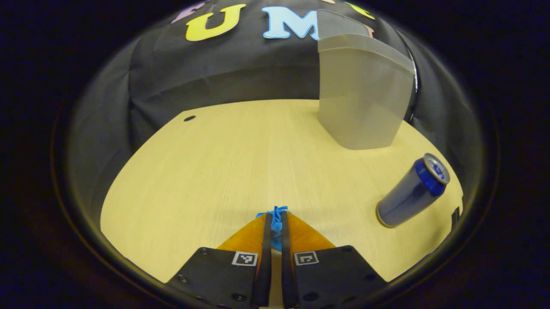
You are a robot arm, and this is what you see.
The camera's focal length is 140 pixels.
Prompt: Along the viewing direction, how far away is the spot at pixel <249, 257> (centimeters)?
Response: Close to 6.0 centimeters.

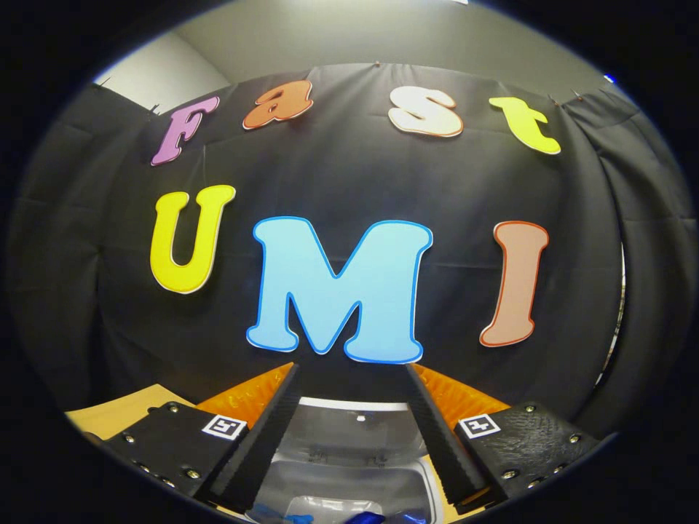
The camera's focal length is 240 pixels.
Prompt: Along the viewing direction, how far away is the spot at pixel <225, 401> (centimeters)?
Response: Close to 8.3 centimeters.

